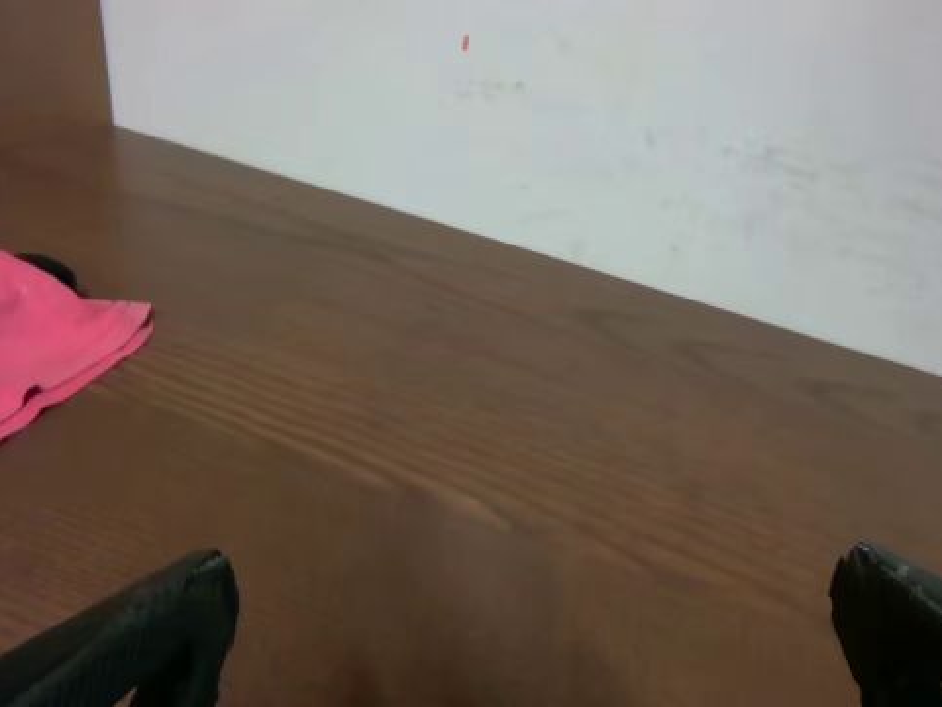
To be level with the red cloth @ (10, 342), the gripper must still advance 9.1 inches.
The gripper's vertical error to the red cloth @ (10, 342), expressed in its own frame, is 2.7 inches down.
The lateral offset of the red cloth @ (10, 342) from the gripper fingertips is 11.0 inches to the left.
